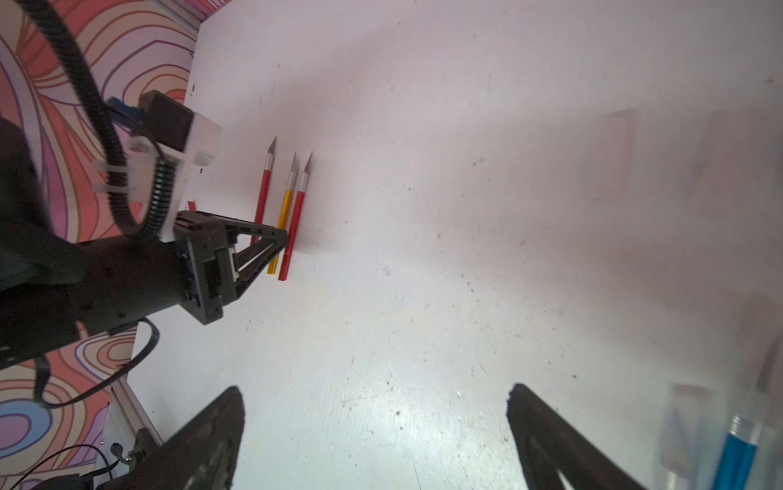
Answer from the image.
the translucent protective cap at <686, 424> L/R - right
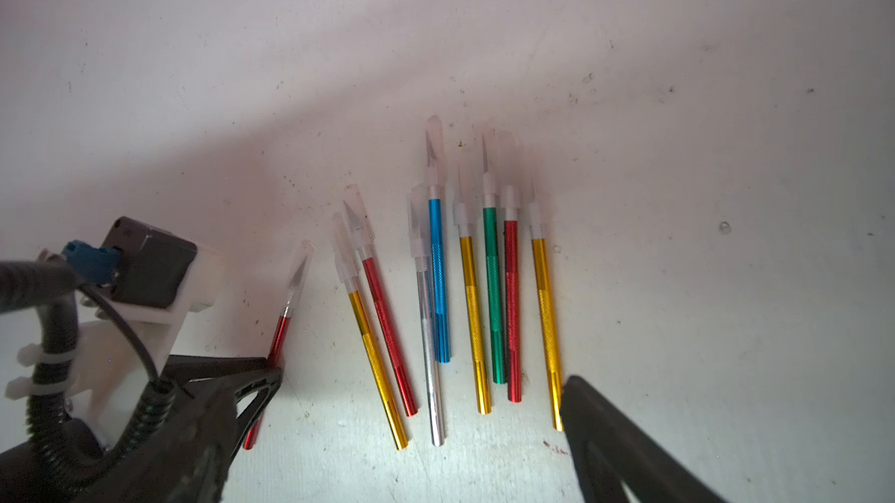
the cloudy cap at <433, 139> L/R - right
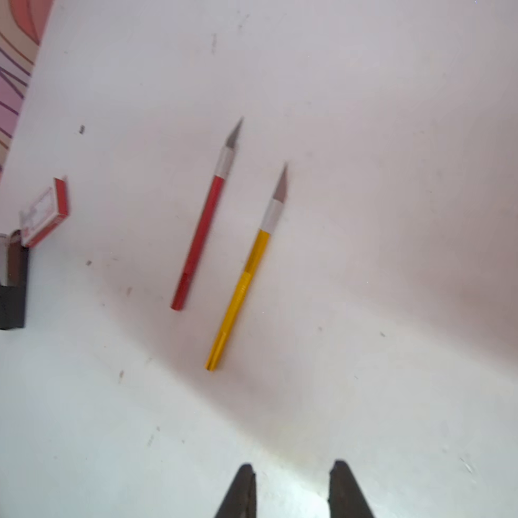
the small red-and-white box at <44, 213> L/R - left
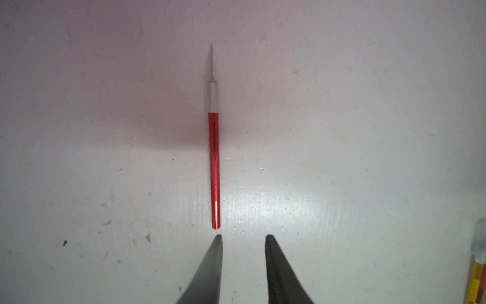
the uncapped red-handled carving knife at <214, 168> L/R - left
